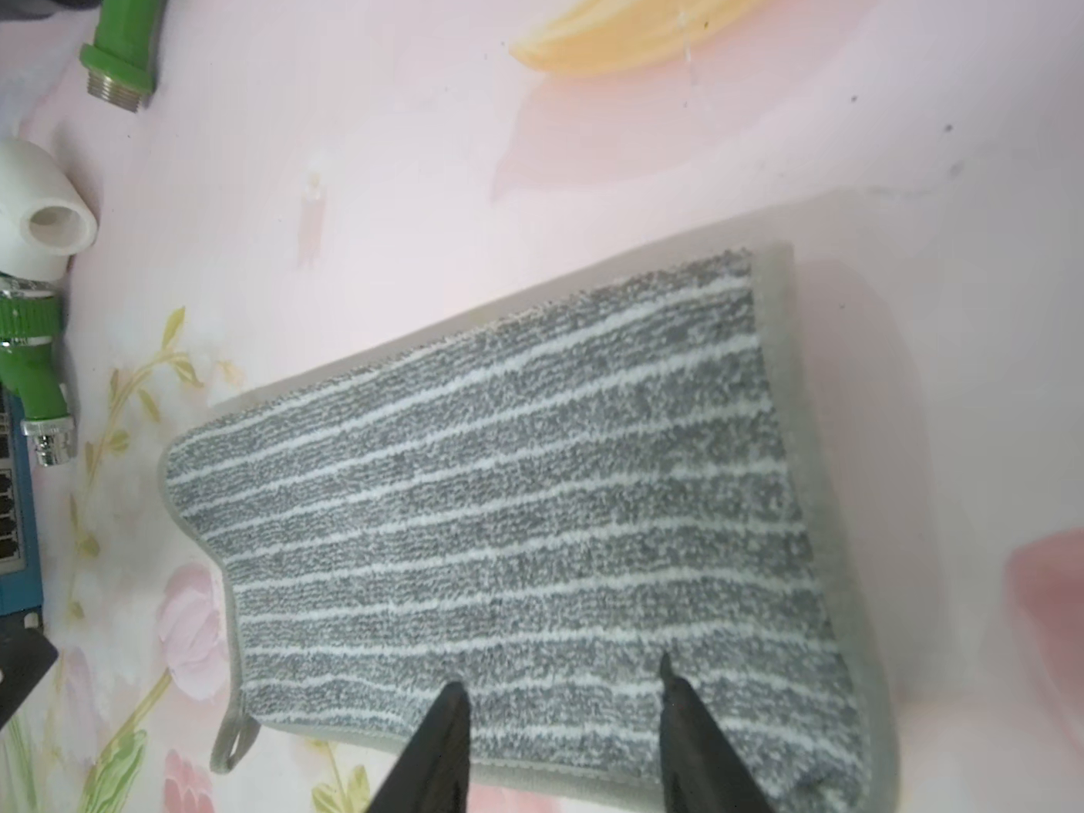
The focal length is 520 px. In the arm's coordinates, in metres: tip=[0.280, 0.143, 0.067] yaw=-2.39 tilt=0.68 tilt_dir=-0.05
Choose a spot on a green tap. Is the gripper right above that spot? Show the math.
Green tap: at (15, 307)
Where the gripper would land: (652, 625)
Offset right in the picture ≈ -0.405 m
Offset up in the picture ≈ 0.114 m
Picture right, in the arm's axes = (cos(yaw), sin(yaw)) = (cos(-2.39), sin(-2.39)) = (-0.731, -0.683)
Picture up, in the arm's axes = (-sin(yaw), cos(yaw)) = (0.683, -0.731)
Move = offset right × picture right + offset up × picture up = -0.405 × (-0.731, -0.683) + 0.114 × (0.683, -0.731) = (0.374, 0.193) m
Goal = tip + move = (0.280, 0.143) + (0.374, 0.193) = (0.654, 0.336) m
Length of the move = √(0.374² + 0.193²) = 0.421 m
Lined up (within 0.02 m)? 0.421 ≥ 0.02, so no
